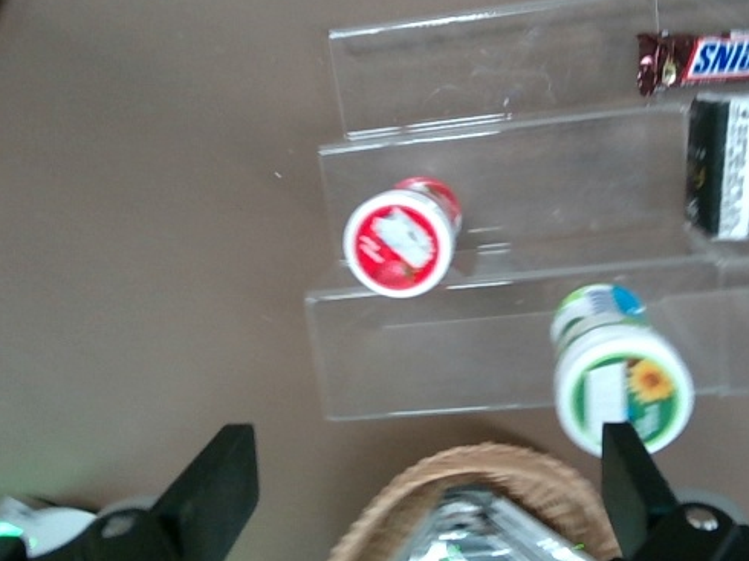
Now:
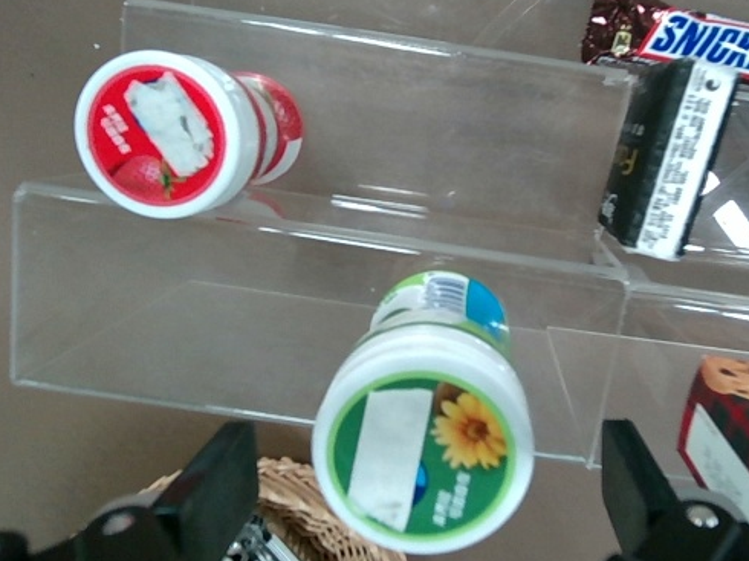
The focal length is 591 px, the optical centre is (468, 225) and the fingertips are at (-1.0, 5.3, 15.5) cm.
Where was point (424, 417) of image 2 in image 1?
[619, 380]
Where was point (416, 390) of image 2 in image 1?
[611, 365]
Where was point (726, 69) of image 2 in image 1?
out of view
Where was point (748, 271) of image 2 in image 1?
out of view
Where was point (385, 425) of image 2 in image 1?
[599, 388]
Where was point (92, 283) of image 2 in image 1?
[364, 347]
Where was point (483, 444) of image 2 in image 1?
[657, 387]
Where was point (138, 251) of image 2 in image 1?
[389, 319]
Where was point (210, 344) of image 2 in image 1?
[446, 368]
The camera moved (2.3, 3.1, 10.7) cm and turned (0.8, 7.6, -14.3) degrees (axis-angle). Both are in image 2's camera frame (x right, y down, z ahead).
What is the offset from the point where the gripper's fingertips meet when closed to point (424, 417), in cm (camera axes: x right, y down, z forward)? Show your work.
Same point in image 1: (619, 380)
Lens distortion: small
With the camera's turn undone = (619, 380) rotated by (-0.8, -7.6, 14.3) degrees = (496, 408)
Parallax in x = 496 - 424 = 72 px
Pixels from centre = 496 - 468 = 28 px
Depth = (focal length * move right - pixels from centre * move ahead) / parallax = (591 * 2.3 - 28 * 10.7) / 72 = (1359.3 - 299.6) / 72 = 1059.7 / 72 = 14.7 cm
Right of the camera = (x - centre x) * depth / focal length = (424 - 468) * 14.7 / 591 = -1.1 cm
Down from the camera = (y - centre y) * depth / focal length = (417 - 225) * 14.7 / 591 = 4.8 cm
From the fingertips = (right, down, depth) - fingertips = (-1.1, 4.8, 14.7) - (-1.0, 5.3, 15.5) = (-0.1, -0.5, -0.8) cm
Would the fingertips close on that exact spot? yes
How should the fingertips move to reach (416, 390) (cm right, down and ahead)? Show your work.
Same point in image 1: (611, 365)
Lens distortion: small
With the camera's turn undone = (611, 365) rotated by (-0.8, -7.6, 14.3) degrees = (492, 392)
Parallax in x = 492 - 416 = 76 px
Pixels from centre = 492 - 468 = 24 px
Depth = (focal length * move right - pixels from centre * move ahead) / parallax = (591 * 2.3 - 24 * 10.7) / 76 = (1359.3 - 256.8) / 76 = 1102.5 / 76 = 14.5 cm
Right of the camera = (x - centre x) * depth / focal length = (416 - 468) * 14.5 / 591 = -1.3 cm
Down from the camera = (y - centre y) * depth / focal length = (390 - 225) * 14.5 / 591 = 4.0 cm
From the fingertips = (right, down, depth) - fingertips = (-1.3, 4.0, 14.5) - (-1.0, 5.3, 15.5) = (-0.3, -1.3, -1.0) cm
Would the fingertips close on that exact spot? maybe
